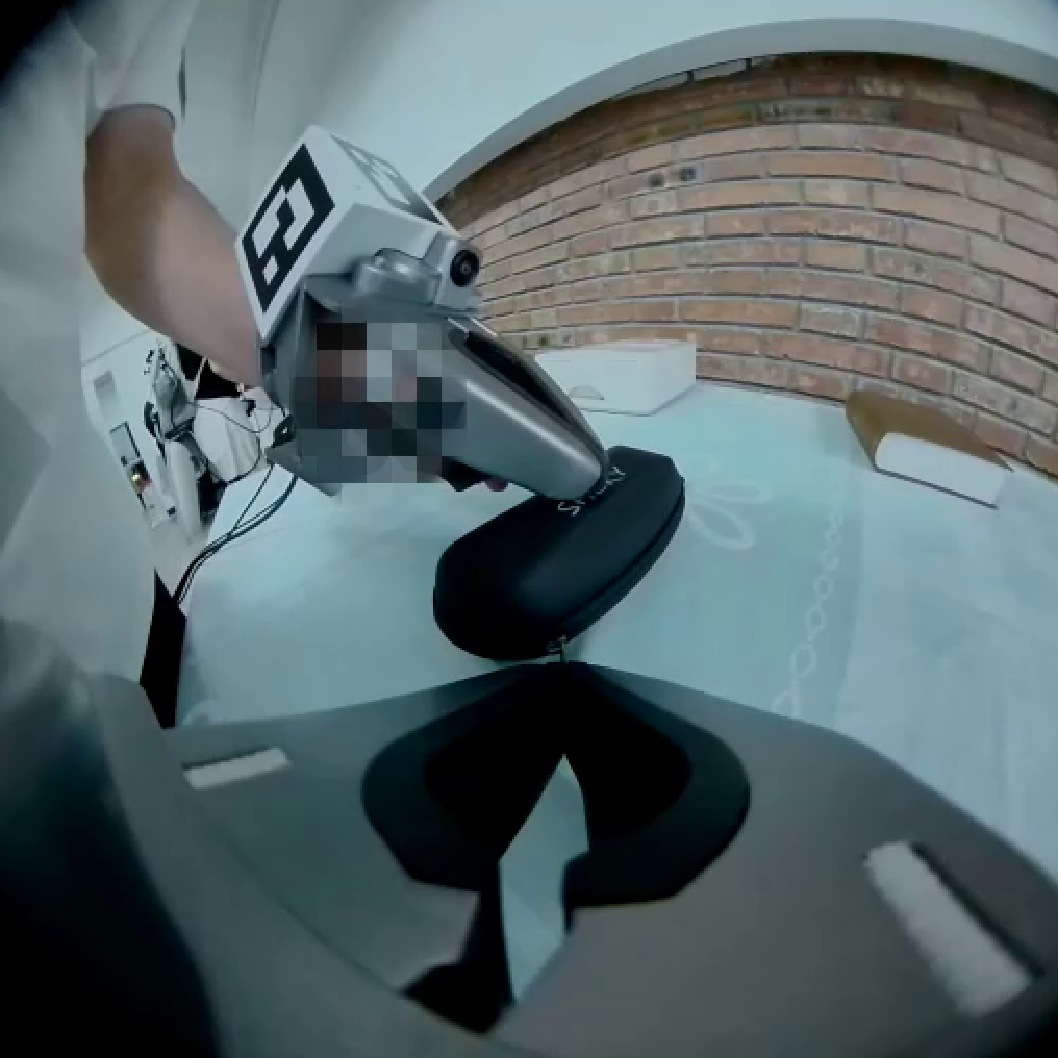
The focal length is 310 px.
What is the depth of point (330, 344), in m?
0.08
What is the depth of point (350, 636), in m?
0.15
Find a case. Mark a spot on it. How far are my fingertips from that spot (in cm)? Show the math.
Where the fingertips would meet: at (554, 657), depth ~ 10.7 cm
Case: at (559, 544), depth ~ 11.9 cm
Forward = object depth - fingertip depth = 11.9 - 10.7 = 1.2 cm
Right of the fingertips ~ 0.1 cm
Down from the fingertips ~ -4.0 cm
Total distance = sqrt(forward**2 + right**2 + down**2) = sqrt(1.2**2 + 0.1**2 + (-4.0)**2) = 4.2 cm
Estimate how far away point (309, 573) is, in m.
0.20
